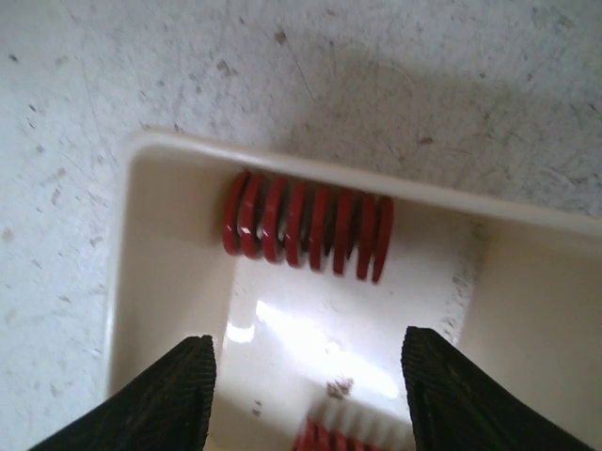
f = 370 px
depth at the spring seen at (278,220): 12 centimeters
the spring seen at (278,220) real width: 3 centimeters
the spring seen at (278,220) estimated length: 5 centimeters
